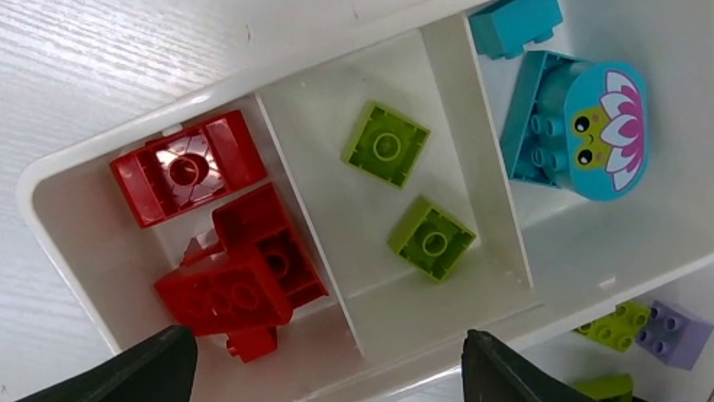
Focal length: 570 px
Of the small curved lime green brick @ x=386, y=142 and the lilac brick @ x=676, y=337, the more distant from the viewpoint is the lilac brick.
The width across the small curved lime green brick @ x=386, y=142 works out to 3 cm.
